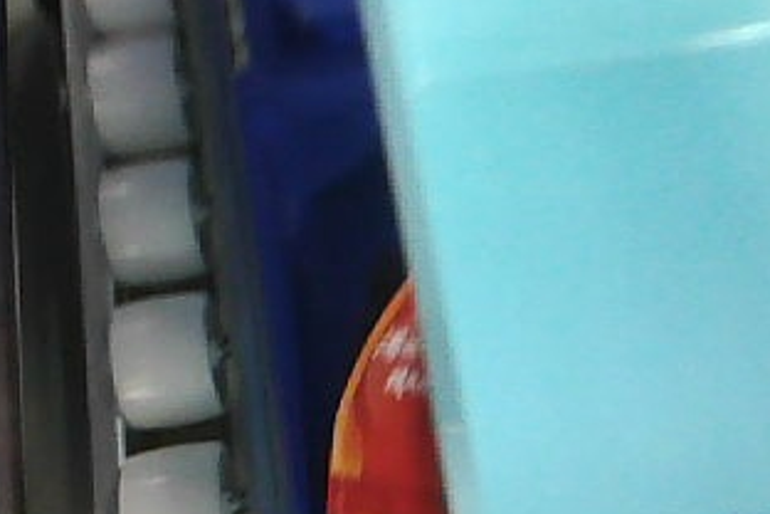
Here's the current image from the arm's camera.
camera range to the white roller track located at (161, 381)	29 cm
